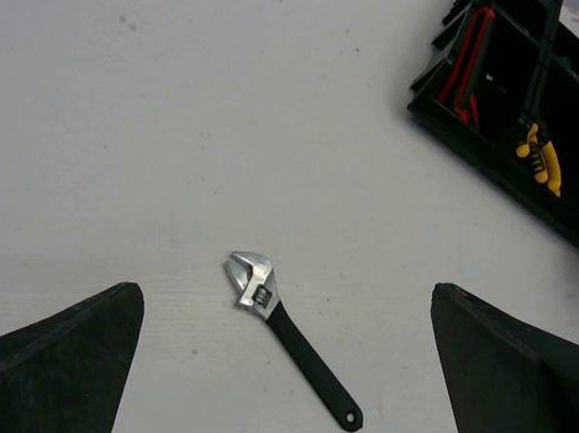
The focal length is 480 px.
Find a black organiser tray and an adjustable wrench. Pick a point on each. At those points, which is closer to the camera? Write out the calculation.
Black organiser tray: pixel (538, 72), depth ≈ 57.4 cm
Adjustable wrench: pixel (249, 270), depth ≈ 42.0 cm
Compare the depths: 42.0 < 57.4
Closer: adjustable wrench
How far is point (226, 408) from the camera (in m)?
0.386
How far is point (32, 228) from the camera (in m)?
0.363
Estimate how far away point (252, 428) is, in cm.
39.0
